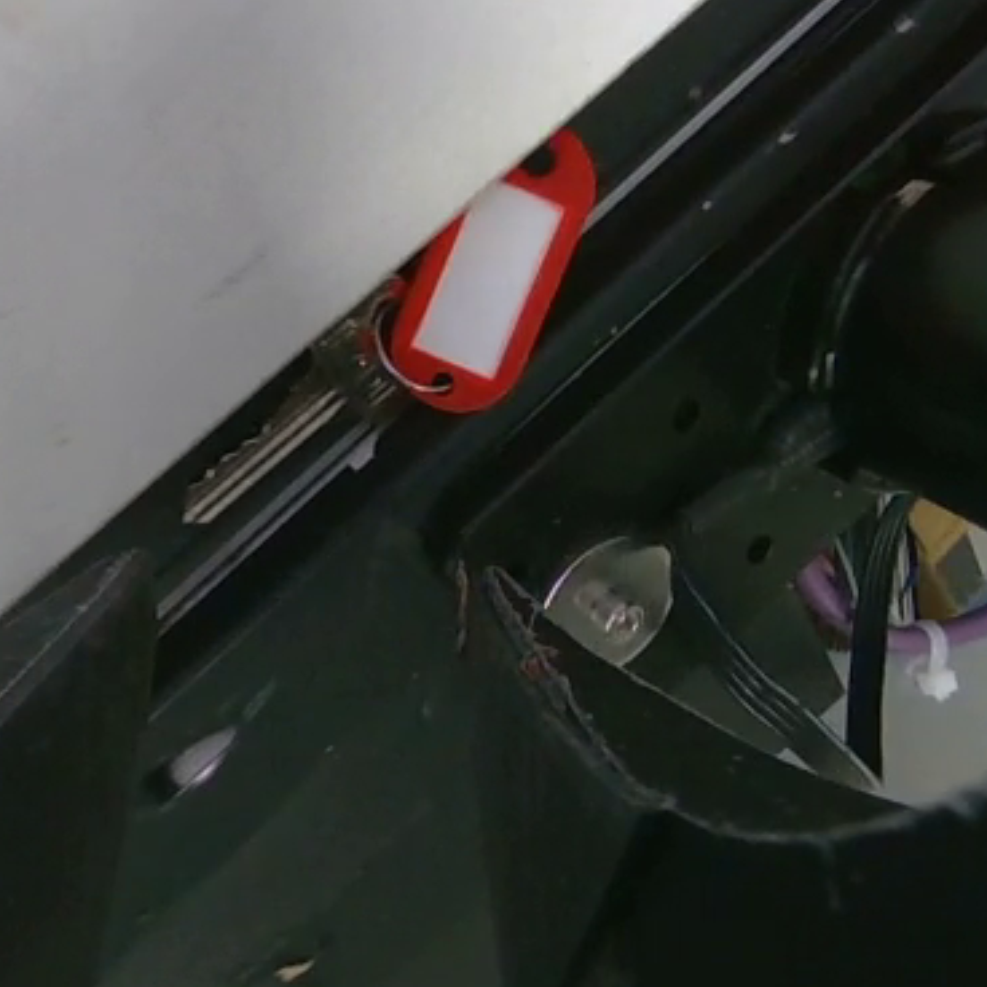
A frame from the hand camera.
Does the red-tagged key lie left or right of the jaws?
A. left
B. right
B
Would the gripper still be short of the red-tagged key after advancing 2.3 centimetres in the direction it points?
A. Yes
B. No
A
